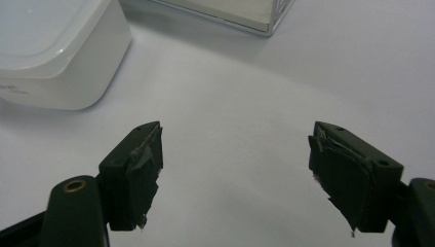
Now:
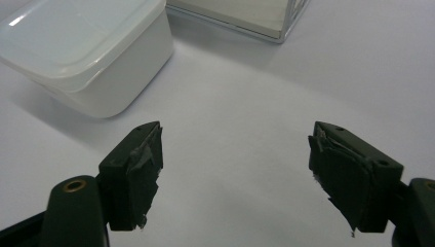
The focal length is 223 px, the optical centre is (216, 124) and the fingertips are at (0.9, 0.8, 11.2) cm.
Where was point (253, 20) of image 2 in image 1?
[241, 13]
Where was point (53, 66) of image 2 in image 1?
[17, 58]
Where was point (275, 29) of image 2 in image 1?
[263, 22]
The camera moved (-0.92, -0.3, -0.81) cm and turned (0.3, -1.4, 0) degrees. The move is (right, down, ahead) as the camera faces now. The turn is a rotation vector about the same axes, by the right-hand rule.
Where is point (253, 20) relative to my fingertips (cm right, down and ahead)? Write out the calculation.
Same point in image 1: (241, 13)
Lens distortion: small
With the camera's turn undone = (241, 13) rotated by (-0.3, 1.4, 0) degrees = (246, 14)
Disparity in x = 246 - 253 = -7 px, too small to triangulate
Depth by eye ≈ 23.7 cm
Right of the camera = (x - centre x) × depth / focal length = (253 - 216) × 23.7 / 223 = 3.9 cm
Down from the camera = (y - centre y) × depth / focal length = (20 - 124) × 23.7 / 223 = -11.1 cm
Offset = (right, down, depth) - fingertips = (3.9, -11.1, 23.7) - (0.9, 0.8, 11.2) = (3.0, -11.9, 12.5) cm
Between the fingers? no
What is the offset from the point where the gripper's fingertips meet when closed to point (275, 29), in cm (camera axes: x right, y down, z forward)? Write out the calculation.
Same point in image 1: (263, 22)
Lens distortion: small
With the camera's turn undone = (263, 22) rotated by (-0.3, 1.4, 0) degrees = (269, 23)
Disparity in x = 269 - 275 = -6 px, too small to triangulate
Depth by eye ≈ 22.7 cm
Right of the camera = (x - centre x) × depth / focal length = (275 - 216) × 22.7 / 223 = 6.0 cm
Down from the camera = (y - centre y) × depth / focal length = (29 - 124) × 22.7 / 223 = -9.7 cm
Offset = (right, down, depth) - fingertips = (6.0, -9.7, 22.7) - (0.9, 0.8, 11.2) = (5.1, -10.5, 11.5) cm
Between the fingers? no
